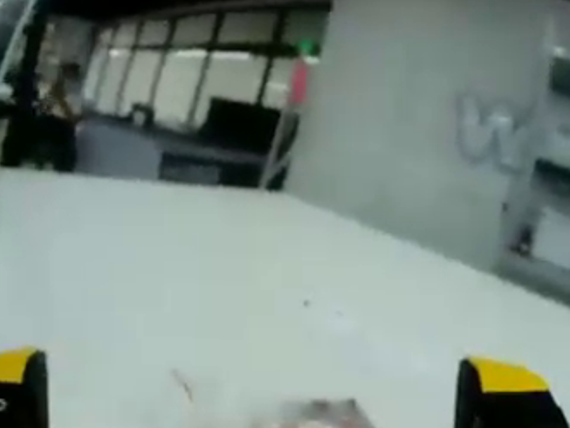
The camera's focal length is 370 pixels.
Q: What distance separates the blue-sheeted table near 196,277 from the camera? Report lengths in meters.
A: not in this picture
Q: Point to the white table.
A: 12,283
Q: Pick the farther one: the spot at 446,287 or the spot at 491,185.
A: the spot at 491,185
